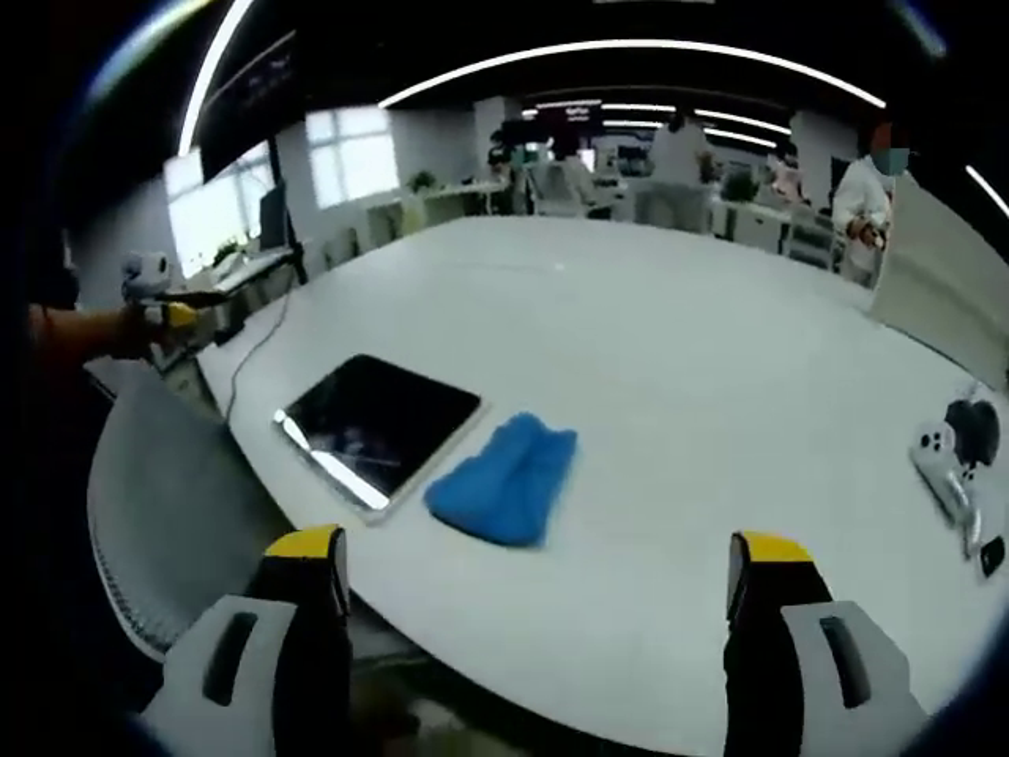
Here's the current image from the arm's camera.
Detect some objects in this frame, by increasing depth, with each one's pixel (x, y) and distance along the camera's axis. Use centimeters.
- blue cloth: [506, 492], 22.3 cm
- black tablet: [369, 426], 30.6 cm
- black computer monitor: [275, 224], 76.4 cm
- gray chair: [664, 205], 146.7 cm
- gray chair: [554, 194], 202.6 cm
- green potted plant: [740, 186], 219.3 cm
- black computer monitor: [514, 131], 330.1 cm
- green potted plant: [423, 180], 366.7 cm

